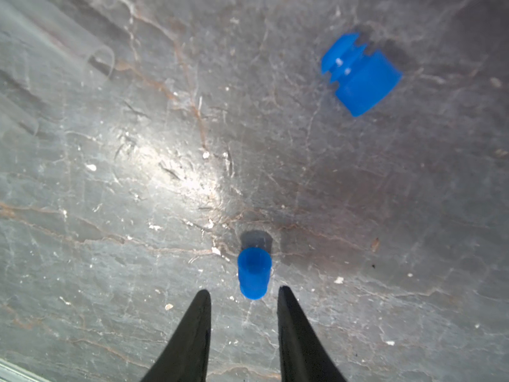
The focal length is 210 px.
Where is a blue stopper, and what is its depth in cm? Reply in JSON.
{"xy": [253, 259], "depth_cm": 10.2}
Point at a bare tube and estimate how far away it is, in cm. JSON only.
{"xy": [1, 116], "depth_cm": 9.8}
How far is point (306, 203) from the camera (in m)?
0.095
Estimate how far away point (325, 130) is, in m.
0.083
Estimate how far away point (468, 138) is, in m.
0.078
